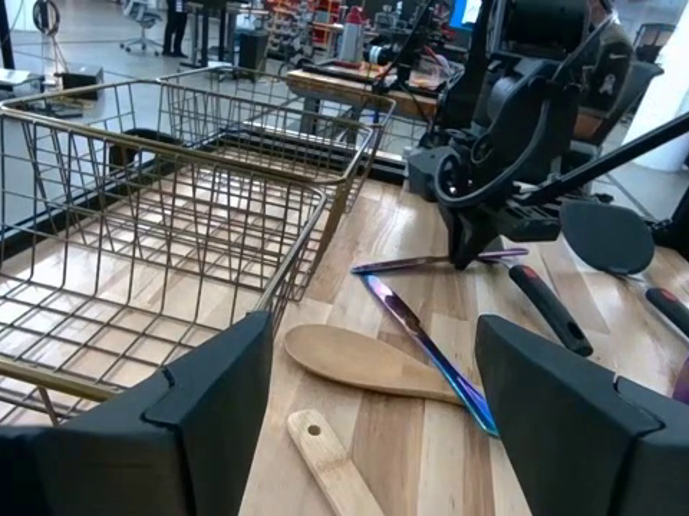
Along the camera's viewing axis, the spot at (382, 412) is 0.323m out.
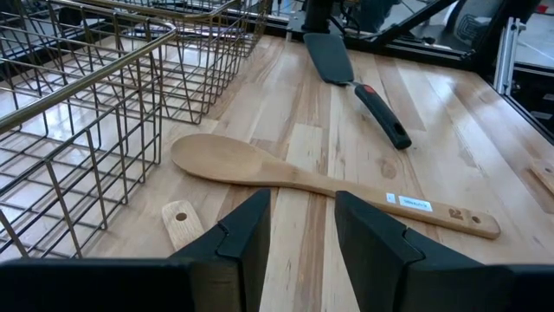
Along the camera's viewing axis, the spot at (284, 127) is 0.358m out.
